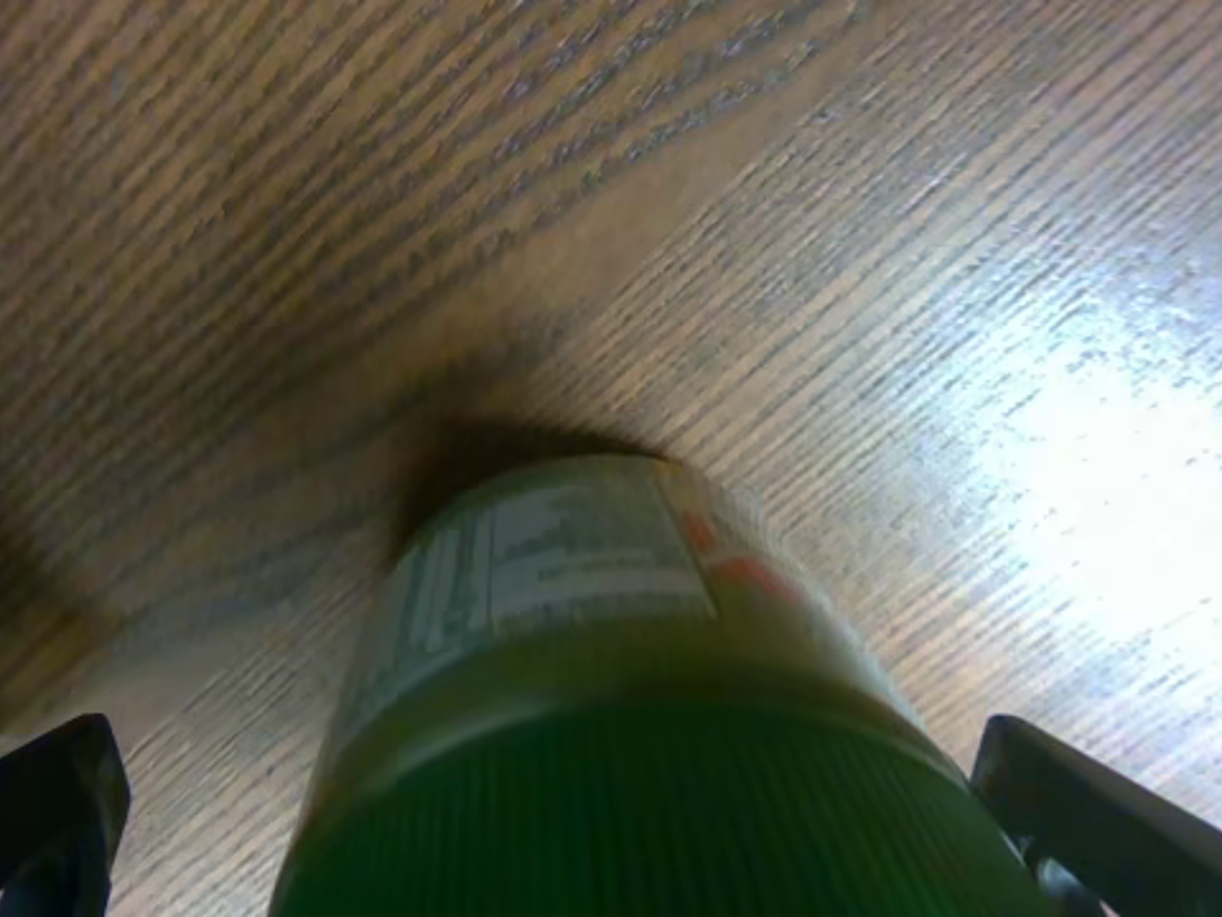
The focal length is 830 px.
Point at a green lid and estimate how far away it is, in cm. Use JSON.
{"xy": [637, 806], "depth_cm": 5.2}
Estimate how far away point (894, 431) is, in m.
0.120
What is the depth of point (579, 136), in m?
0.106
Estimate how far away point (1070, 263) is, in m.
0.114
